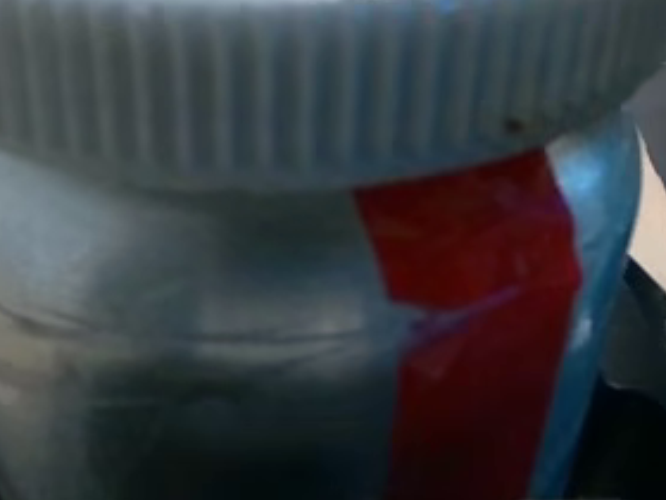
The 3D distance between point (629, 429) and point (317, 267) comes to 37 millimeters.
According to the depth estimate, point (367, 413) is 69 millimeters from the camera.
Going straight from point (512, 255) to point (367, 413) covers 15 millimeters.
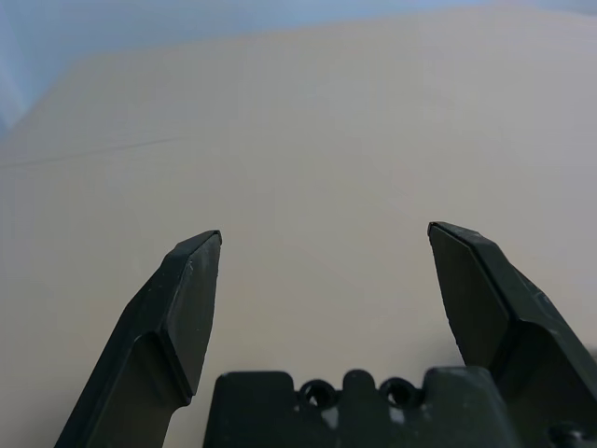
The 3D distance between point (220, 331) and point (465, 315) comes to 162 millimeters.
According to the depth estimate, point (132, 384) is 72 millimeters from the camera.
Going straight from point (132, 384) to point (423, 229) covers 252 millimeters.
